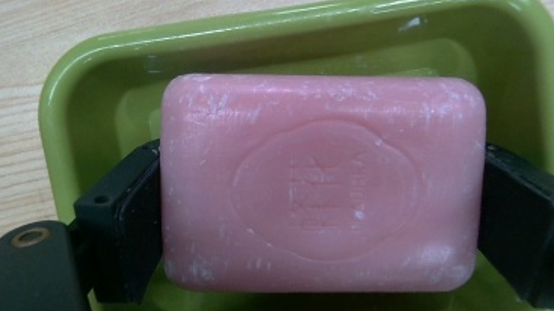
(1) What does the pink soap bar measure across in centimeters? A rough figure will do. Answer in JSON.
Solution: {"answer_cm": 5}
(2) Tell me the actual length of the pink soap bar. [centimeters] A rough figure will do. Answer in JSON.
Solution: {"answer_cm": 7}
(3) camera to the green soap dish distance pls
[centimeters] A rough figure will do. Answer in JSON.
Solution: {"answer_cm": 9}
